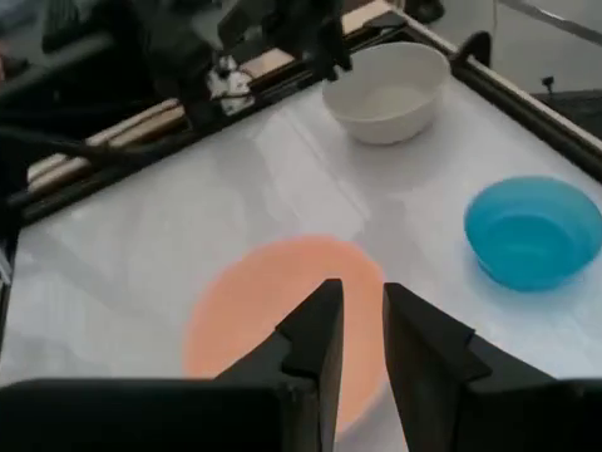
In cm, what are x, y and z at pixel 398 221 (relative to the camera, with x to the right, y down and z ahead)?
(11.0, -0.5, 44.9)

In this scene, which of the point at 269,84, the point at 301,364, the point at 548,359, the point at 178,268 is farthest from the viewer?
the point at 269,84

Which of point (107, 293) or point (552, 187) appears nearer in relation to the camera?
point (552, 187)

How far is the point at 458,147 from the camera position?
19.27 inches

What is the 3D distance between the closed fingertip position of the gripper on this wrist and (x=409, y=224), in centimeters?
35.0

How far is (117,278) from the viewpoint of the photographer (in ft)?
1.775

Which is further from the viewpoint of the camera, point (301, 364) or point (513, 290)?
point (513, 290)

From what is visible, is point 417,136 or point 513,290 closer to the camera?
point 513,290

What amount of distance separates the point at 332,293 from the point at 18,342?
22.78 inches

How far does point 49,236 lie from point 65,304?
16.2 centimetres

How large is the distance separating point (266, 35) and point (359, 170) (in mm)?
203

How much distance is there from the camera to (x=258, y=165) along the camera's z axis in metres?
0.597

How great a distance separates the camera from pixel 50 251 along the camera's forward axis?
2.039 feet

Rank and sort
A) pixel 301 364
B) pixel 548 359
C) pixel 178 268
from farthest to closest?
pixel 178 268
pixel 548 359
pixel 301 364

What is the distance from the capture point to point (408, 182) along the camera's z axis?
480mm

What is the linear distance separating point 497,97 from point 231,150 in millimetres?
392

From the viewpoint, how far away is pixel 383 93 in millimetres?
609

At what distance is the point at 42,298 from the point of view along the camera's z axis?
1.849ft

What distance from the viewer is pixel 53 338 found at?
0.509 meters

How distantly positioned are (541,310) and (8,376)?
1.927 feet

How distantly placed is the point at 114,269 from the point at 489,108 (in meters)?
0.541

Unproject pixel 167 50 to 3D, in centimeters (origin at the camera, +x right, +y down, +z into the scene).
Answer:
(-19.0, -25.0, 58.7)

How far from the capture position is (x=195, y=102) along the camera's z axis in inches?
25.98

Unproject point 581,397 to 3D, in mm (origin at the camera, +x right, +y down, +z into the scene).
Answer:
(25, 15, 34)

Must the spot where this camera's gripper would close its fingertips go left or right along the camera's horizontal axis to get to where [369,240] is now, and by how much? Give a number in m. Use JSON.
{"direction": "right", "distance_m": 0.059}

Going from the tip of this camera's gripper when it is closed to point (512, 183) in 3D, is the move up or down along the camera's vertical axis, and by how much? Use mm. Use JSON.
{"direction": "up", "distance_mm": 62}

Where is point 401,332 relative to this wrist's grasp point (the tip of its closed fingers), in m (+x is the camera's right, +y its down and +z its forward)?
(0.003, 0.002, -0.028)
